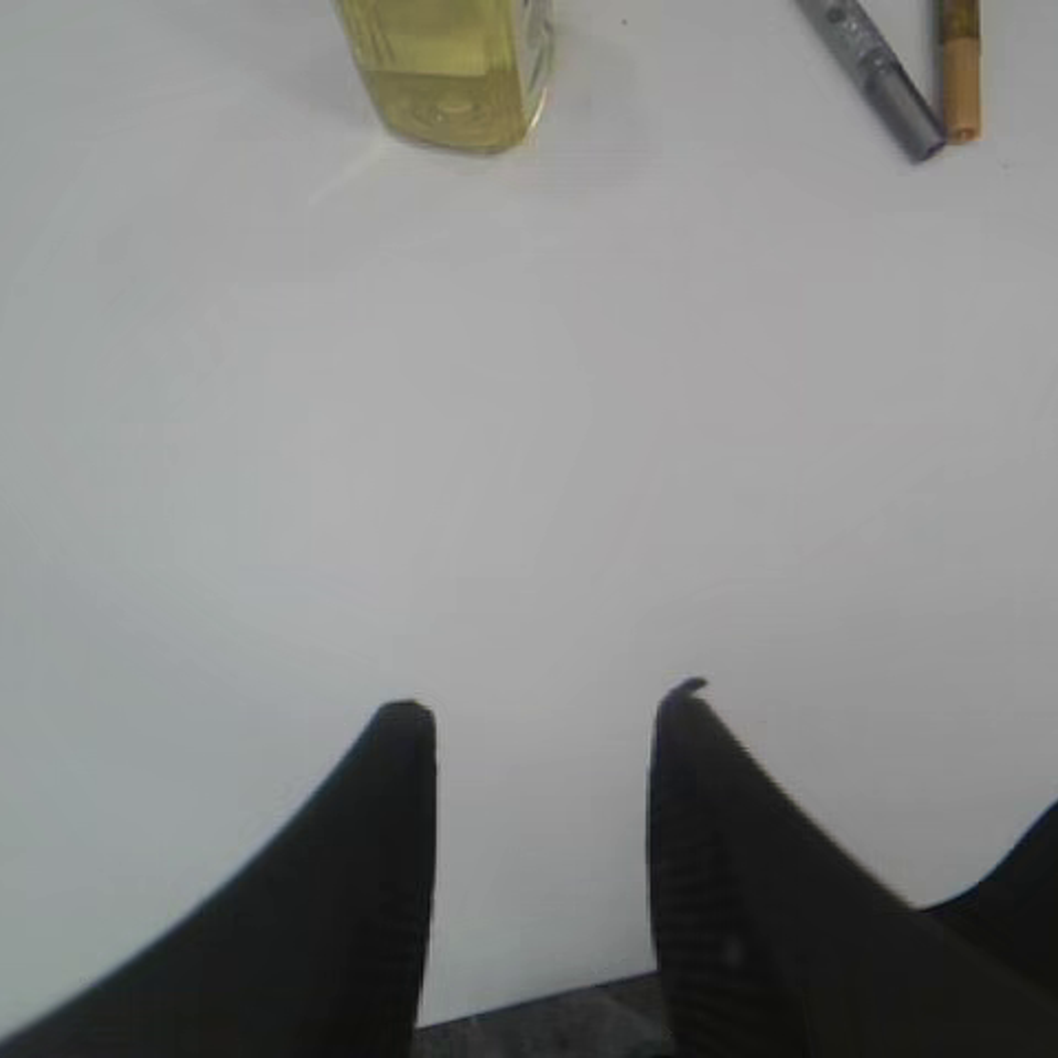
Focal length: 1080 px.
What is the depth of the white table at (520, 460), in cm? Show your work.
Actual size ≈ 28.3 cm
Edge pixels: (520, 150), (520, 997)
Size in the image = 997 - 150 = 847 px
Depth = focal length × actual size / size in the image = 1080 × 28.3 / 847 = 36.1 cm
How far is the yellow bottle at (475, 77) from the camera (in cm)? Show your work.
Actual size ≈ 6.5 cm
Edge pixels: (360, 77), (549, 77)
Size in the image = 549 - 360 = 189 px
Depth = focal length × actual size / size in the image = 1080 × 6.5 / 189 = 37.1 cm
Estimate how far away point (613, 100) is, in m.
0.390
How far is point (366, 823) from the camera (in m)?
0.090
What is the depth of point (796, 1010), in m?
0.065
